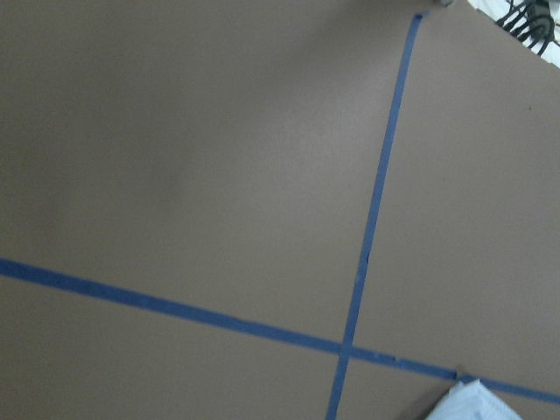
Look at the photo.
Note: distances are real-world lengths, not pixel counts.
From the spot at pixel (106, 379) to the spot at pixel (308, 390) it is six inches.
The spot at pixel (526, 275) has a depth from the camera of seventeen inches.
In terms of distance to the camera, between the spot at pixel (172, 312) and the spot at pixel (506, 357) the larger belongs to the spot at pixel (506, 357).
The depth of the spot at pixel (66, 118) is eleven inches.
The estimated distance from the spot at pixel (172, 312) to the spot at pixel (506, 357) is thirteen inches.
